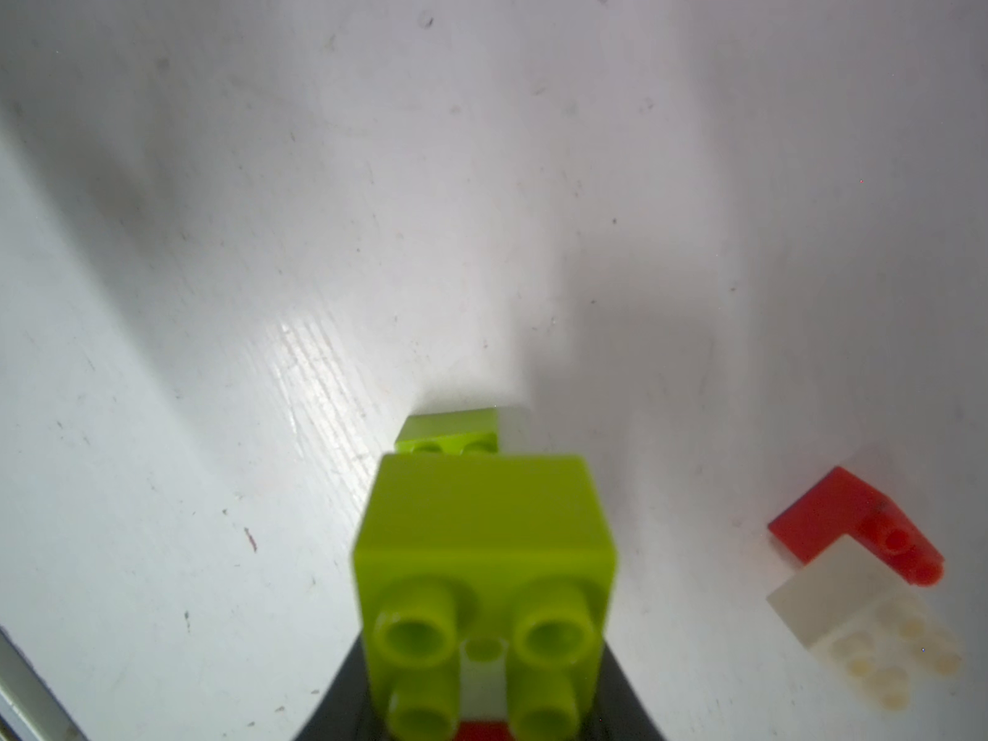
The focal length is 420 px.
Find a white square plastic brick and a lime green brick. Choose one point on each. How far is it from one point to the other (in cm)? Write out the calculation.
White square plastic brick: pixel (848, 606), depth ~ 11.6 cm
Lime green brick: pixel (456, 433), depth ~ 12.8 cm
Difference across the image ~ 11.8 cm
Depth difference = 12.8 - 11.6 = 1.2 cm
Straight-line distance = sqrt(difference across the image**2 + depth difference**2) = sqrt(11.8**2 + 1.2**2) = 11.9 cm
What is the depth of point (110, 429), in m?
0.15
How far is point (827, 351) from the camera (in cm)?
13.4
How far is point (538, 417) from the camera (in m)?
0.14
